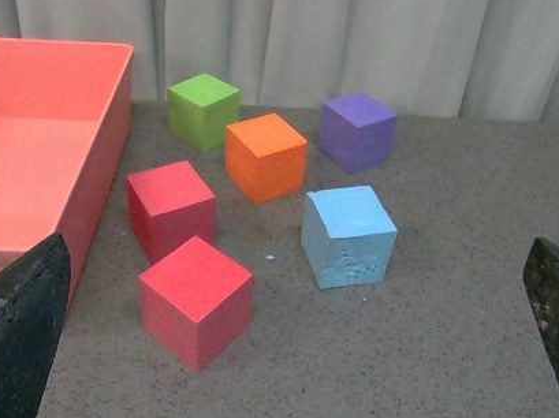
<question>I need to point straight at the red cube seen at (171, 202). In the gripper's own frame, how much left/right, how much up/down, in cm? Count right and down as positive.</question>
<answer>-6.9, 19.4</answer>
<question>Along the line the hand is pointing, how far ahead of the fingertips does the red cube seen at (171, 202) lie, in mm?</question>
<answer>295</answer>
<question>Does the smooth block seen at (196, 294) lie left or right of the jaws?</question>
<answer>left</answer>
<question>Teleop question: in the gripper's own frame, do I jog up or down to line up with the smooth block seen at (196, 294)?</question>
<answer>down</answer>
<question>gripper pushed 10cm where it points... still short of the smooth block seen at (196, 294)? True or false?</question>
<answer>True</answer>
